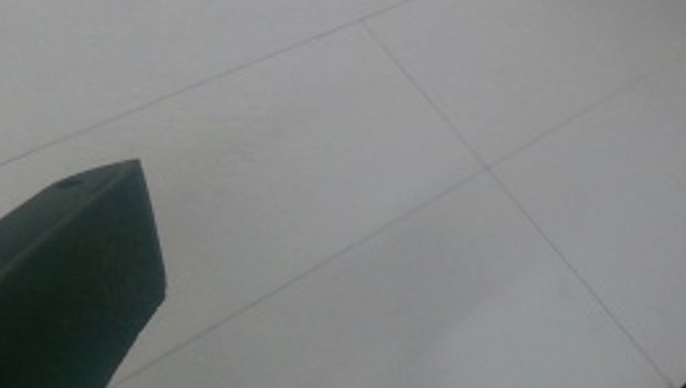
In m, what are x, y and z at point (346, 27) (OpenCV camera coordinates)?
(0.003, -0.074, 0.260)

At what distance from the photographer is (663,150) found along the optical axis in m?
0.236

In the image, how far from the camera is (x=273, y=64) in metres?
0.247

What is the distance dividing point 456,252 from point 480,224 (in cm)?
1.6

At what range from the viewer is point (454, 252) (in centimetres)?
20.6

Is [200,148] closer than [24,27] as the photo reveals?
Yes

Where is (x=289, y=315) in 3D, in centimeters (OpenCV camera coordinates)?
(-1.8, 4.1, 19.1)

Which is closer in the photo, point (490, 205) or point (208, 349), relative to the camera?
point (208, 349)

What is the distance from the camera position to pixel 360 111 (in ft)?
0.776

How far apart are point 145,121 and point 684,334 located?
219 millimetres

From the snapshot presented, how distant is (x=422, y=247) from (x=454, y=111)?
0.066 m

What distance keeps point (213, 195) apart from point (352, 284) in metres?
0.061

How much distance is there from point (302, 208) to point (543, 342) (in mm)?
99

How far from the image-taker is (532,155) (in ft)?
0.756

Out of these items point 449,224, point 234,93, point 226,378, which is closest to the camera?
point 226,378

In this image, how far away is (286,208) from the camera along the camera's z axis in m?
0.211

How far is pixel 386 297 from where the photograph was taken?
0.642 ft

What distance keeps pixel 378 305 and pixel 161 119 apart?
11.1 centimetres

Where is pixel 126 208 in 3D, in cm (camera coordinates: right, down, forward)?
(-3.0, 0.2, 8.2)

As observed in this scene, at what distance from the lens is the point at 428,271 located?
0.202 meters

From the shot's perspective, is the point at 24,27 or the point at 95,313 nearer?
the point at 95,313

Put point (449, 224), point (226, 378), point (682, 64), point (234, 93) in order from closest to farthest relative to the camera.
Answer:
1. point (226, 378)
2. point (449, 224)
3. point (234, 93)
4. point (682, 64)

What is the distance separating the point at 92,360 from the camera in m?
0.074
